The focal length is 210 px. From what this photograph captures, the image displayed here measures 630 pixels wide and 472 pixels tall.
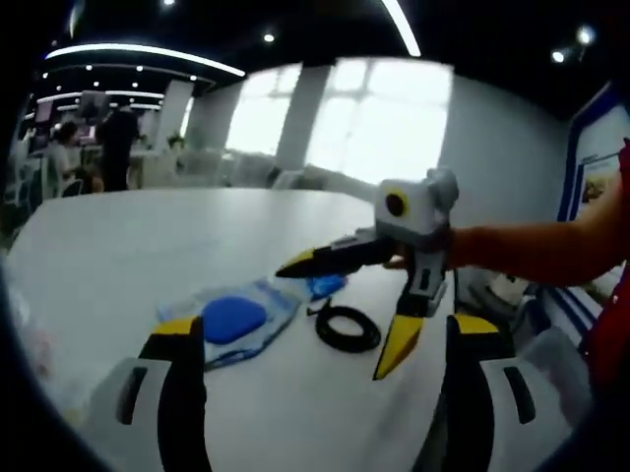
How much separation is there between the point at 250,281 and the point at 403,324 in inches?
12.62

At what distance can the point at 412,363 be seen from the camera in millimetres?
264

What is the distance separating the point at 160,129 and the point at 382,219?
5948mm

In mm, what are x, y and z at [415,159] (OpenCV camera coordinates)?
(1025, -778, 2053)

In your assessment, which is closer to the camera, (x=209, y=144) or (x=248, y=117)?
(x=248, y=117)

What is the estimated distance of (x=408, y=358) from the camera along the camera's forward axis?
0.897 ft

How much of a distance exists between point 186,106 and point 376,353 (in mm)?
6205

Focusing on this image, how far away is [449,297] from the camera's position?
502 mm

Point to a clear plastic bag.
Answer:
[280,313]

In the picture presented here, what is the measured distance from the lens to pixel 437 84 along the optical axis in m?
1.708

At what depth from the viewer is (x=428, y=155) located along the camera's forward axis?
1.963 m

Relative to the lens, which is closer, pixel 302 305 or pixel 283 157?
pixel 302 305

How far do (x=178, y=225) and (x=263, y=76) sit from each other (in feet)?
13.695

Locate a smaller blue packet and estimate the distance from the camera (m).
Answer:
(325,285), 0.413 m

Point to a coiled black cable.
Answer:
[347,326]

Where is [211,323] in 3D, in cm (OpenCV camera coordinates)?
(-15.5, 12.9, 23.8)

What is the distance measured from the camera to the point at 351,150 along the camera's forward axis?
248.5cm

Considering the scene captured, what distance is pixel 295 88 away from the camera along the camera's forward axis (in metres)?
2.817

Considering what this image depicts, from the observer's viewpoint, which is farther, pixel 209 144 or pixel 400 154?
pixel 209 144

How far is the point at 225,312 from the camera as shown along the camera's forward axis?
0.268 m
